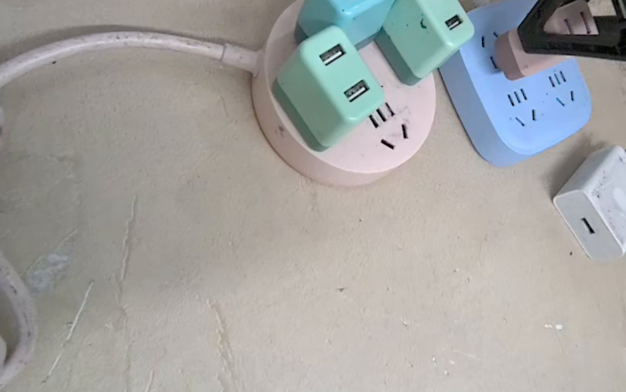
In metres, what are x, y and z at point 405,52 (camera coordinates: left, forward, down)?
(-0.051, 0.274, -0.073)

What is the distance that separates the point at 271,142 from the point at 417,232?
9.8cm

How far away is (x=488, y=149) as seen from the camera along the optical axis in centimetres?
32.5

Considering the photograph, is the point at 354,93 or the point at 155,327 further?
the point at 155,327

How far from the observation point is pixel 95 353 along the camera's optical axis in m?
0.249

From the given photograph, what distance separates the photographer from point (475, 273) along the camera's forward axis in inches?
12.34

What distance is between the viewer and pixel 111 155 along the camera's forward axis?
0.268 metres

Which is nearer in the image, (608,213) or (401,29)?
(401,29)

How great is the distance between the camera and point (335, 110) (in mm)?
227

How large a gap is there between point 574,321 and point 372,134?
0.189 metres

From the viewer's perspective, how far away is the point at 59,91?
0.878 ft

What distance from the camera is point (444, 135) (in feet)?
1.076

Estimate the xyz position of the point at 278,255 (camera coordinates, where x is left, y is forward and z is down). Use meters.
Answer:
(0.015, 0.281, 0.028)

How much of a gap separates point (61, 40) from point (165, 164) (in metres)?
0.066

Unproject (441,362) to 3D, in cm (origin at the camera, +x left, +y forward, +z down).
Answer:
(-7.5, 29.5, 8.9)

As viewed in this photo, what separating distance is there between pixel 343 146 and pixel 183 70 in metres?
0.091

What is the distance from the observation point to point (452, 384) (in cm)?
29.4

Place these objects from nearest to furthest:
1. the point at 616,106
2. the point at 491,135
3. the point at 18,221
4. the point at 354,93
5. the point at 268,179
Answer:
the point at 354,93
the point at 18,221
the point at 268,179
the point at 491,135
the point at 616,106

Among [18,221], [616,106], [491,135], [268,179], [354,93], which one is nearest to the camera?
[354,93]

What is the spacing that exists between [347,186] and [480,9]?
144 millimetres

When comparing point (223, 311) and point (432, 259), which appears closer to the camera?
point (223, 311)

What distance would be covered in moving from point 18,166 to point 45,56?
46 mm

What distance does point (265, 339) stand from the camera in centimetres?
27.0
